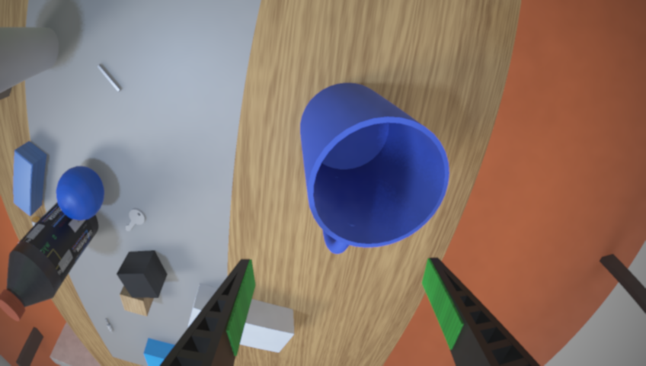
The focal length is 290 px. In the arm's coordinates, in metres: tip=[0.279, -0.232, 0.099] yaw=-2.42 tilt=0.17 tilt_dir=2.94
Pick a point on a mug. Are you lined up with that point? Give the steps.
Mug: at (369, 168)
Where the gripper would land: (313, 148)
Error right in the picture ≈ 0.051 m
Error up in the picture ≈ -0.017 m
Picture right, in the arm's axes = (cos(yaw), sin(yaw)) = (cos(-2.42), sin(-2.42)) = (-0.751, -0.661)
Picture up, in the arm's axes = (-sin(yaw), cos(yaw)) = (0.661, -0.751)
Move = error right × picture right + error up × picture up = 0.051 × (-0.751, -0.661) + (-0.017) × (0.661, -0.751) = (-0.050, -0.021) m
Goal = tip + move = (0.279, -0.232) + (-0.050, -0.021) = (0.229, -0.253) m
Length of the move = √((-0.050)² + (-0.021)²) = 0.054 m
Lined up (within 0.02 m)? 0.054 ≥ 0.02, so no
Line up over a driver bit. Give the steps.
Driver bit: at (109, 78)
Where the gripper would land: (313, 148)
Error right in the picture ≈ -0.191 m
Error up in the picture ≈ 0.084 m
Picture right, in the arm's axes = (cos(yaw), sin(yaw)) = (cos(-2.42), sin(-2.42)) = (-0.751, -0.661)
Picture up, in the arm's axes = (-sin(yaw), cos(yaw)) = (0.661, -0.751)
Move = error right × picture right + error up × picture up = -0.191 × (-0.751, -0.661) + 0.084 × (0.661, -0.751) = (0.199, 0.063) m
Goal = tip + move = (0.279, -0.232) + (0.199, 0.063) = (0.478, -0.169) m
Length of the move = √(0.199² + 0.063²) = 0.209 m
Lined up before moving (within 0.02 m)? 0.209 ≥ 0.02, so no
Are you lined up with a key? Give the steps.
Key: at (135, 218)
Where the gripper would land: (313, 148)
Error right in the picture ≈ -0.202 m
Error up in the picture ≈ -0.071 m
Picture right, in the arm's axes = (cos(yaw), sin(yaw)) = (cos(-2.42), sin(-2.42)) = (-0.751, -0.661)
Picture up, in the arm's axes = (-sin(yaw), cos(yaw)) = (0.661, -0.751)
Move = error right × picture right + error up × picture up = -0.202 × (-0.751, -0.661) + (-0.071) × (0.661, -0.751) = (0.105, 0.187) m
Goal = tip + move = (0.279, -0.232) + (0.105, 0.187) = (0.384, -0.045) m
Length of the move = √(0.105² + 0.187²) = 0.214 m
Lined up (within 0.02 m)? 0.214 ≥ 0.02, so no
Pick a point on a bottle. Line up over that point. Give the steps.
Bottle: at (44, 259)
Where the gripper would land: (313, 148)
Error right in the picture ≈ -0.270 m
Error up in the picture ≈ -0.054 m
Picture right, in the arm's axes = (cos(yaw), sin(yaw)) = (cos(-2.42), sin(-2.42)) = (-0.751, -0.661)
Picture up, in the arm's axes = (-sin(yaw), cos(yaw)) = (0.661, -0.751)
Move = error right × picture right + error up × picture up = -0.270 × (-0.751, -0.661) + (-0.054) × (0.661, -0.751) = (0.167, 0.219) m
Goal = tip + move = (0.279, -0.232) + (0.167, 0.219) = (0.446, -0.013) m
Length of the move = √(0.167² + 0.219²) = 0.275 m
Lined up before moving (within 0.02 m)? 0.275 ≥ 0.02, so no
